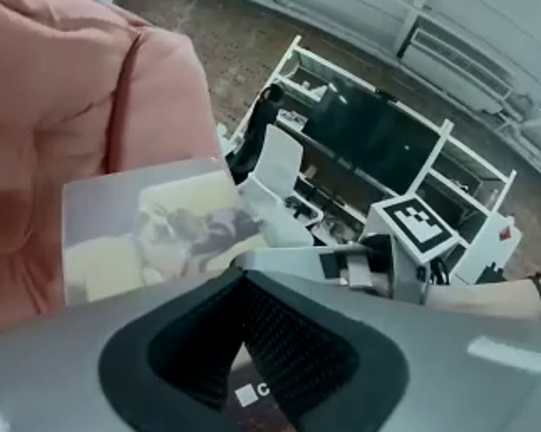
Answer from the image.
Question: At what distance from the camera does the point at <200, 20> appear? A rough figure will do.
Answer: 3.4 m

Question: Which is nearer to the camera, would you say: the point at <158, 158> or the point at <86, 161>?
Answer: The point at <86, 161>

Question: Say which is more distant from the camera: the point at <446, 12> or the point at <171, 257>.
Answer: The point at <446, 12>

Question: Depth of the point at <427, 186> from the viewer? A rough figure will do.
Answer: 3.1 m

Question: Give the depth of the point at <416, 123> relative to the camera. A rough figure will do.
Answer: 2.6 m

